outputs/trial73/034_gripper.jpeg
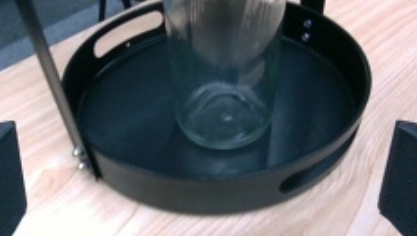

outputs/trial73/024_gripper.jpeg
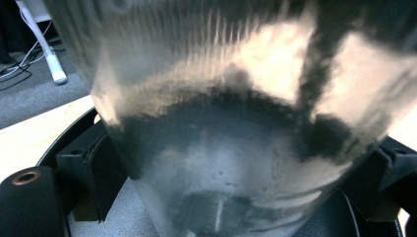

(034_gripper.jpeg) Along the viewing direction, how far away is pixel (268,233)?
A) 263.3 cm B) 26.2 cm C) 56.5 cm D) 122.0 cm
B
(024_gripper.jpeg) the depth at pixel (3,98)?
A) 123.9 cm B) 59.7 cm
A
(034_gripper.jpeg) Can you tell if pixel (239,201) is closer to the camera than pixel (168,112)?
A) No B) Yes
B
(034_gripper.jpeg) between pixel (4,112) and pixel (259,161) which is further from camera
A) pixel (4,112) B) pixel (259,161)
A
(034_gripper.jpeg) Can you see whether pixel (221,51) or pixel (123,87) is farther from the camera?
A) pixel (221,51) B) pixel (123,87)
B
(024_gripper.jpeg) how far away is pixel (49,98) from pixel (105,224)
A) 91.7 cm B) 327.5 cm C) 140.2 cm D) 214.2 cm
C
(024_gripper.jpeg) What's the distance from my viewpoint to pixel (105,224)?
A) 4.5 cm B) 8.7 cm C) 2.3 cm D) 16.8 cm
D
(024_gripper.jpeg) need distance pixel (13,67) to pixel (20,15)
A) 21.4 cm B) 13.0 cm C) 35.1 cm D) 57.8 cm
C
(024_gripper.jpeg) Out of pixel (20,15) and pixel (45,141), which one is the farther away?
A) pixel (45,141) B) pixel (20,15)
B
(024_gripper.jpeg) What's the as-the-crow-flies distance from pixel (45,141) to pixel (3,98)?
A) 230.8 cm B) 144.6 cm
B
